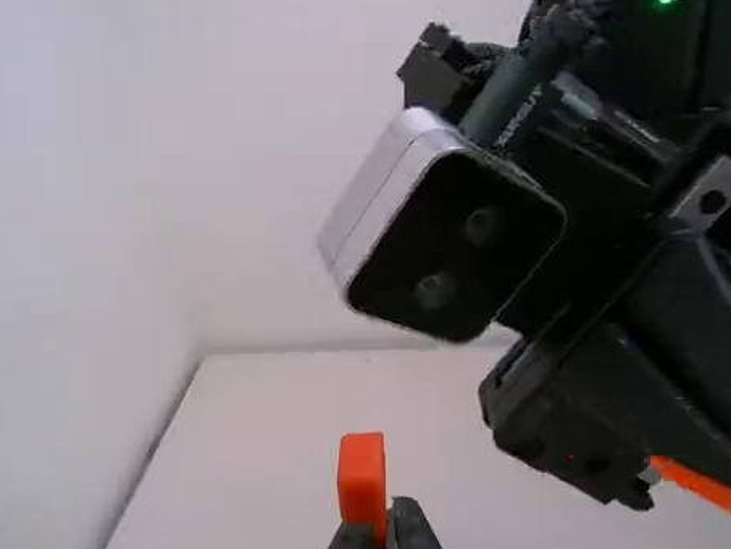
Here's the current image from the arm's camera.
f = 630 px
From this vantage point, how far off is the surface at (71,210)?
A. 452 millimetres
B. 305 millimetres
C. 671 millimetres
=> C
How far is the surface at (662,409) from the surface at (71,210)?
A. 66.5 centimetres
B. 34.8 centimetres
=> A
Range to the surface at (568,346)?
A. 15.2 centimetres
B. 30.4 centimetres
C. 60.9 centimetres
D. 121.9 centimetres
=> A
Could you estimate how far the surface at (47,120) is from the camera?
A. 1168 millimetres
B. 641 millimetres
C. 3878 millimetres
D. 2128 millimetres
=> B
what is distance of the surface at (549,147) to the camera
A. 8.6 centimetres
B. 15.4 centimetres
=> B
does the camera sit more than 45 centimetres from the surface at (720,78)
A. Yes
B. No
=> B
